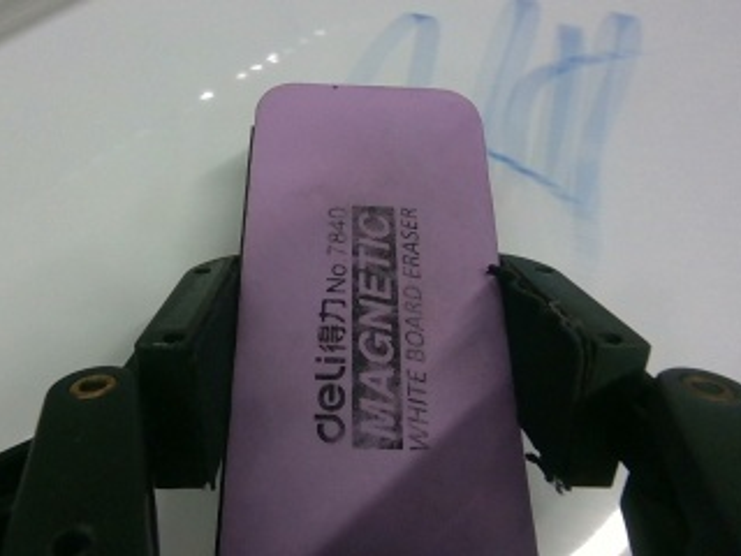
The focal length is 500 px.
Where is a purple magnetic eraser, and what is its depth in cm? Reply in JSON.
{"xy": [376, 469], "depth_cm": 7.5}
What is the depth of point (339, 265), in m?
0.09
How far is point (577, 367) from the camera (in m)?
0.07
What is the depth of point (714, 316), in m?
0.12
